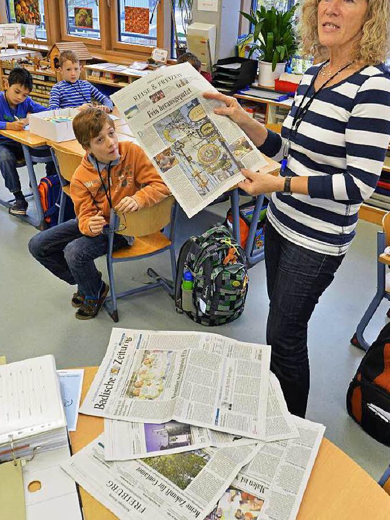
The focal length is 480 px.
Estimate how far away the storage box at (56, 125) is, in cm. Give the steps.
Edges: (28, 116), (79, 112)
Real size ≈ 34.3 cm
Size in pixels = √((79 - 28)² + (116 - 112)²) = 51 px
Depth = focal length · real size / size in pixels = 480 · 34.3 / 51 = 322.8 cm
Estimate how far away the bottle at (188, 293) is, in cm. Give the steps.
Edges: (187, 269), (187, 313)
Real size ≈ 23.5 cm
Size in pixels = 313 - 269 = 44 px
Depth = focal length · real size / size in pixels = 480 · 23.5 / 44 = 256.4 cm
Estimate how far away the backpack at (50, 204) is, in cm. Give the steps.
Edges: (47, 176), (55, 225)
Real size ≈ 35.7 cm
Size in pixels = √((55 - 47)² + (225 - 176)²) = 50 px
Depth = focal length · real size / size in pixels = 480 · 35.7 / 50 = 342.7 cm
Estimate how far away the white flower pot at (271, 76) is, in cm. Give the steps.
Edges: (258, 70), (284, 70)
Real size ≈ 23.0 cm
Size in pixels = 284 - 258 = 26 px
Depth = focal length · real size / size in pixels = 480 · 23.0 / 26 = 424.6 cm
